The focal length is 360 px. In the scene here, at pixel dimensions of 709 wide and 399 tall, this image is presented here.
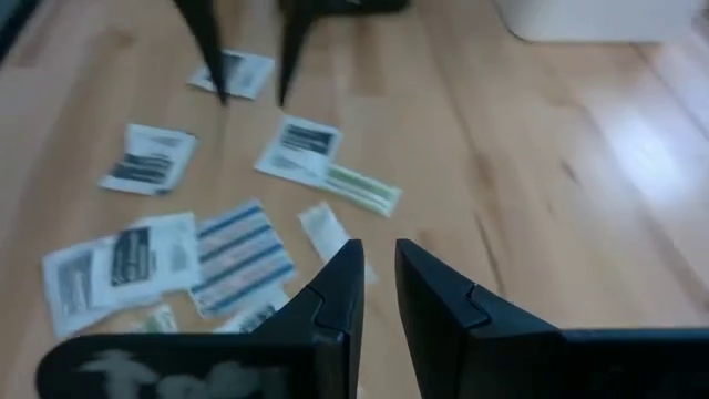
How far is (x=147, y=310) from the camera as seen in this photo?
0.197 m

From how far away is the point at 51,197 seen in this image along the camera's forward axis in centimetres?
23.1

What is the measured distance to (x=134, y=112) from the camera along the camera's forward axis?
0.903ft

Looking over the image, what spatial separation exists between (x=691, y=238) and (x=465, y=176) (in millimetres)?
157

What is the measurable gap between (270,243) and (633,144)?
29.5 cm

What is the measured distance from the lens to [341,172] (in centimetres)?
25.7

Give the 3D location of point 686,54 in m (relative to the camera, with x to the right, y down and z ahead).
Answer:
(0.336, -0.143, 0.361)

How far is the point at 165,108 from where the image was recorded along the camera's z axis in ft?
0.918

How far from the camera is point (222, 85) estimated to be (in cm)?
22.6

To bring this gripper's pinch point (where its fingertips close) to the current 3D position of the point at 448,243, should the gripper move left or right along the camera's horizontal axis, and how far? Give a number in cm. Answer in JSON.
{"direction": "right", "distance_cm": 5.0}

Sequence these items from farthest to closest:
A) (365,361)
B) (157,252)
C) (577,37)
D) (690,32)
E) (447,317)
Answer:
(690,32) > (577,37) > (157,252) > (365,361) > (447,317)

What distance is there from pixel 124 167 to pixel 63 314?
9.9 centimetres

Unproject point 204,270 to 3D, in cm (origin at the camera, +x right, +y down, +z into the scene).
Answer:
(-8.8, 4.4, 21.2)

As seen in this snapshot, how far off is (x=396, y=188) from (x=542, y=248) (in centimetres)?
10.3

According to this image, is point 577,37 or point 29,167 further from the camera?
point 577,37

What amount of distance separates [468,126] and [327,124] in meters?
0.112

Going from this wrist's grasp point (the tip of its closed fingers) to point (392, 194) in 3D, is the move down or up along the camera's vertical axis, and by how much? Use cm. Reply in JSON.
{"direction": "up", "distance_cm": 2.0}

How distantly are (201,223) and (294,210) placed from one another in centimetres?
5.9

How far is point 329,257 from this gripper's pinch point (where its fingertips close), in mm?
117

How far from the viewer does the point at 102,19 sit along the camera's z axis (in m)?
0.335

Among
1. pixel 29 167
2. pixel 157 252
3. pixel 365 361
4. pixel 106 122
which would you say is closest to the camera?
pixel 365 361

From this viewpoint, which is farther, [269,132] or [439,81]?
[439,81]

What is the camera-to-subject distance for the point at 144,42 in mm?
321

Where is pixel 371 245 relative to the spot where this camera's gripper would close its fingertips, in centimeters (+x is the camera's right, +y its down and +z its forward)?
(0.1, 1.2, 11.9)

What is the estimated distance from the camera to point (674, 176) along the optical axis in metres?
0.274

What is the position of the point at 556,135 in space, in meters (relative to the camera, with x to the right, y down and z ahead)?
(0.164, -0.049, 0.290)

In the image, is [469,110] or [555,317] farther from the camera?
[469,110]
